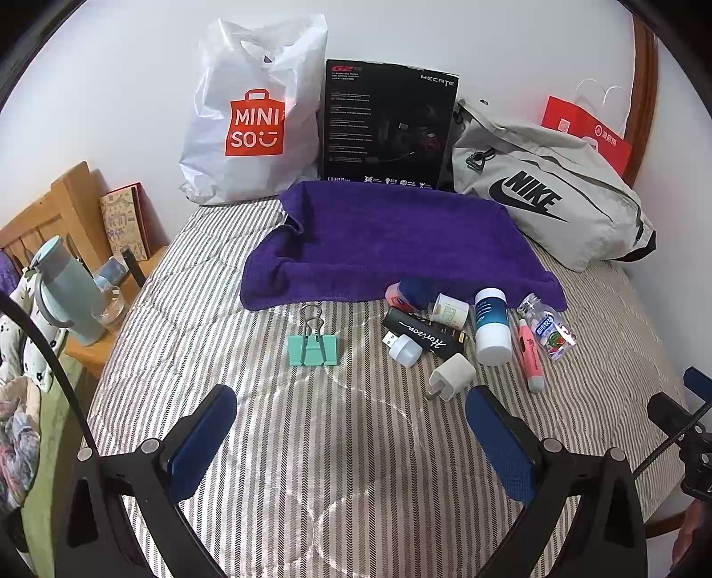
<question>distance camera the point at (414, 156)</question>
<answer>40 cm</answer>
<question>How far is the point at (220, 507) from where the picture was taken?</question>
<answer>14 cm</answer>
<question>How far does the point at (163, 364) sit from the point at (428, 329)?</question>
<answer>26 cm</answer>
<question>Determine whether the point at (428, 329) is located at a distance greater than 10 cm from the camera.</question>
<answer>yes</answer>
